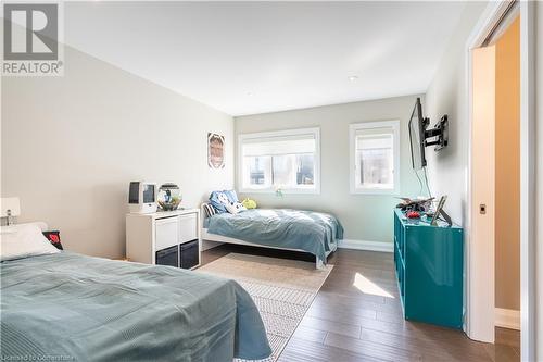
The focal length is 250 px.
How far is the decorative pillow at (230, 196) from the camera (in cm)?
476.4
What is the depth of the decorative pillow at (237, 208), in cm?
441.4
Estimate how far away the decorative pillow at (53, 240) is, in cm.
208.8
